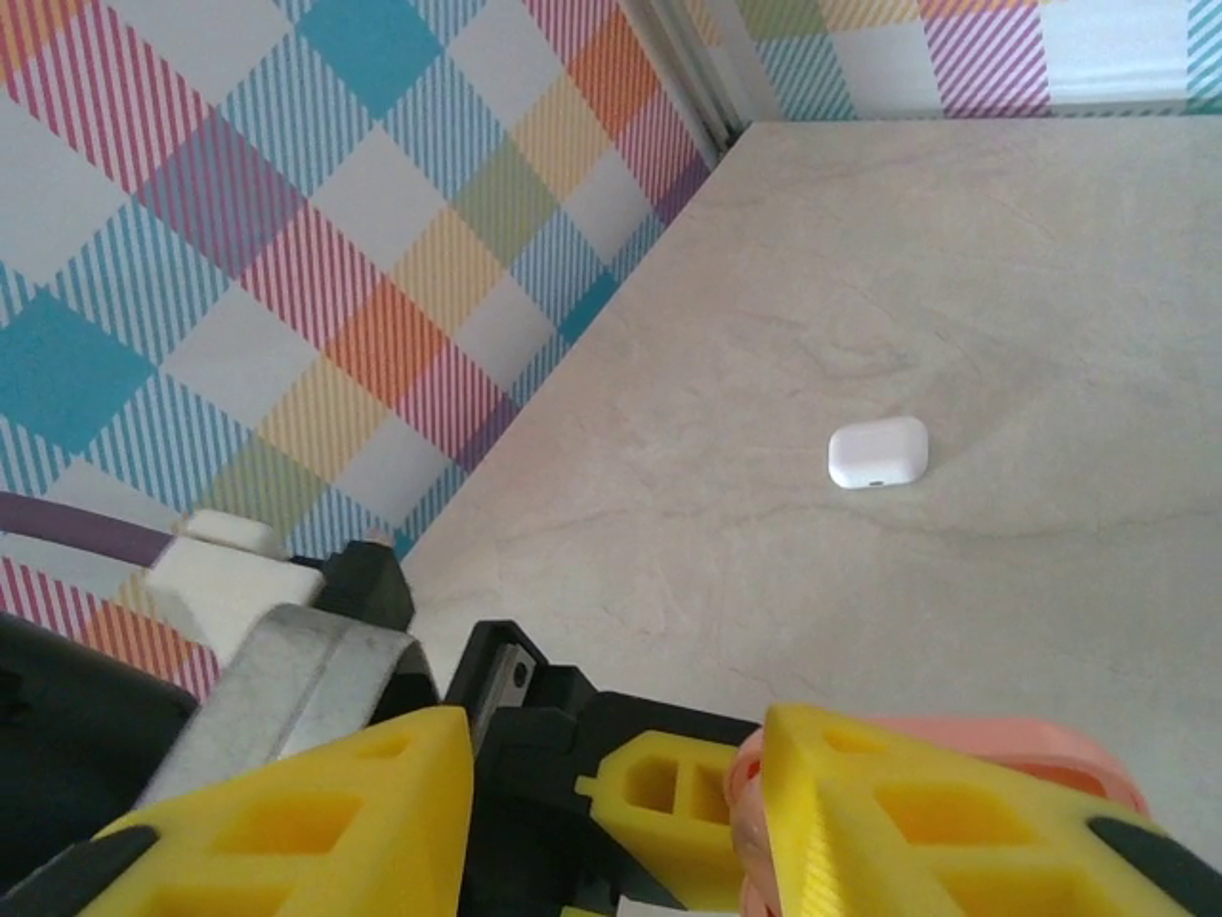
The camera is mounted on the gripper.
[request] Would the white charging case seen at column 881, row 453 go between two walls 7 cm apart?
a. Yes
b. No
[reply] a
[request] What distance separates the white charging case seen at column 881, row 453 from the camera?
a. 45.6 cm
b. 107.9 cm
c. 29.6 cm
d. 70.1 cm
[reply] a
